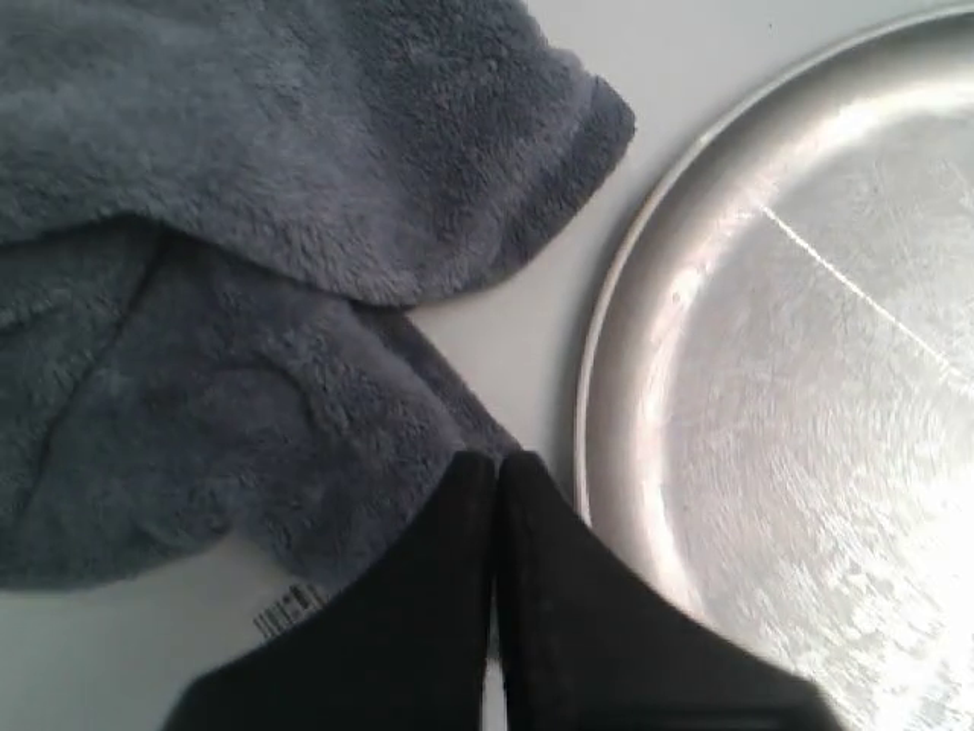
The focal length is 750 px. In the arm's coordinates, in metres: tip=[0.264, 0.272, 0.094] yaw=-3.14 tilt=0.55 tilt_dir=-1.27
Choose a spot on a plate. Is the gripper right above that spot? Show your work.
Plate: pixel (792, 379)
Where the gripper would land: (548, 507)
Gap right in the picture ≈ 0.071 m
Gap up in the picture ≈ 0.039 m
Picture right, in the arm's axes = (cos(yaw), sin(yaw)) = (cos(-3.14), sin(-3.14)) = (-1.000, -0.002)
Picture up, in the arm's axes = (-sin(yaw), cos(yaw)) = (0.002, -1.000)
Move = gap right × picture right + gap up × picture up = 0.071 × (-1.000, -0.002) + 0.039 × (0.002, -1.000) = (-0.071, -0.039) m
Goal = tip + move = (0.264, 0.272) + (-0.071, -0.039) = (0.193, 0.233) m
Length of the move = √((-0.071)² + (-0.039)²) = 0.081 m
Lined up (within 0.02 m)? 0.081 ≥ 0.02, so no
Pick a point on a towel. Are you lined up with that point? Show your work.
Towel: pixel (227, 229)
Where the gripper would land: (548, 507)
Gap right in the picture ≈ -0.070 m
Gap up in the picture ≈ 0.066 m
Picture right, in the arm's axes = (cos(yaw), sin(yaw)) = (cos(-3.14), sin(-3.14)) = (-1.000, -0.002)
Picture up, in the arm's axes = (-sin(yaw), cos(yaw)) = (0.002, -1.000)
Move = gap right × picture right + gap up × picture up = -0.070 × (-1.000, -0.002) + 0.066 × (0.002, -1.000) = (0.070, -0.066) m
Goal = tip + move = (0.264, 0.272) + (0.070, -0.066) = (0.334, 0.206) m
Length of the move = √(0.070² + (-0.066)²) = 0.096 m
Lined up (within 0.02 m)? 0.096 ≥ 0.02, so no
